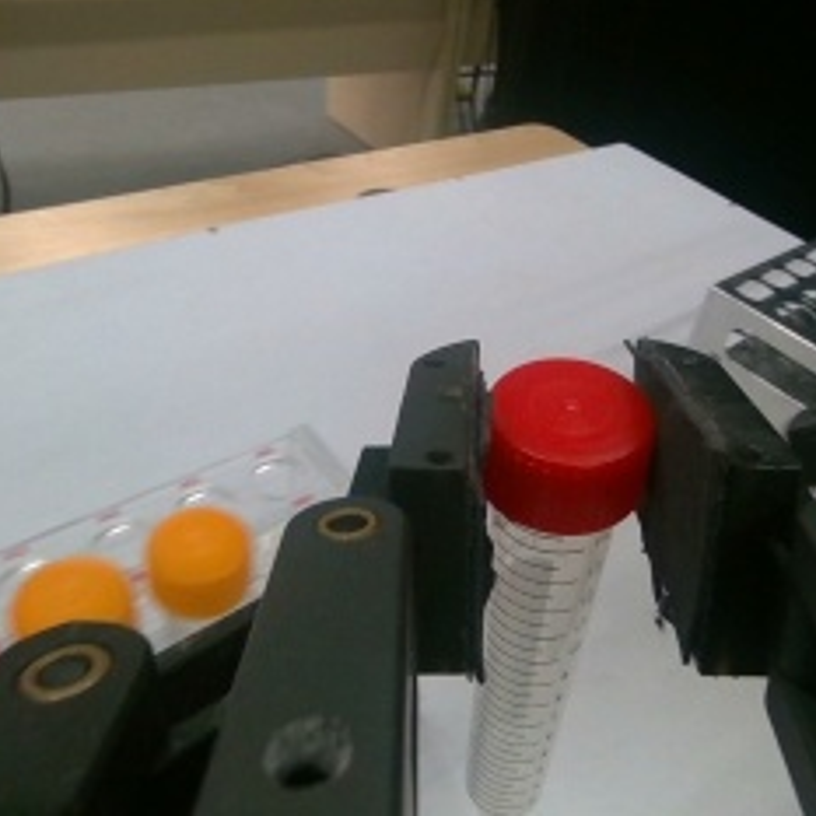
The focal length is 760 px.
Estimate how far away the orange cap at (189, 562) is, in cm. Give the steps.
True size ≈ 1.9 cm
Edges: (148, 562), (250, 562)
Apparent size = 250 − 148 = 102 px
Distance = focal length × true size ÷ apparent size = 760 × 1.9 ÷ 102 = 14.2 cm
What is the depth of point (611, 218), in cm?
57.6
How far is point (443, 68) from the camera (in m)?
1.836
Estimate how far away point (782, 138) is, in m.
1.099
